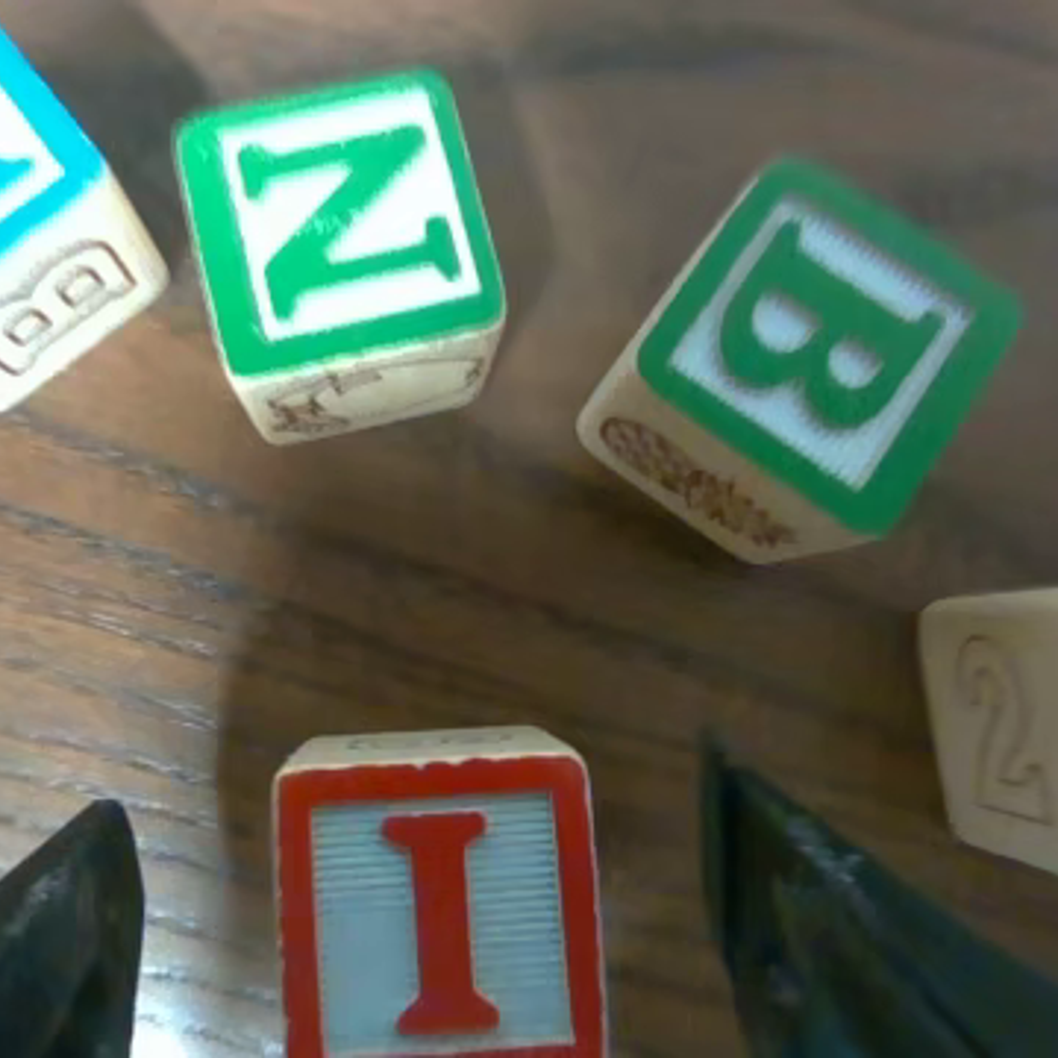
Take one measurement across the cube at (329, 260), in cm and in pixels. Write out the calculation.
True size: about 3.0 cm
Opposite edges: (207, 287), (485, 226)
Size in the image = sqrt((485 - 207)^2 + (287 - 226)^2) = 285 px
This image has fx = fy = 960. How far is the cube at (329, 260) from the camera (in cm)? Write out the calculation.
Depth = focal length * true size / size in the image = 960 * 3.0 / 285 = 10.1 cm
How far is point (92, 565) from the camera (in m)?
0.12
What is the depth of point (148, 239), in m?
0.12
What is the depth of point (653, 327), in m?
0.10
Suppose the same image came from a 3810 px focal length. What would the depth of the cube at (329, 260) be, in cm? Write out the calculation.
Depth = focal length * true size / size in the image = 3810 * 3.0 / 285 = 40.1 cm
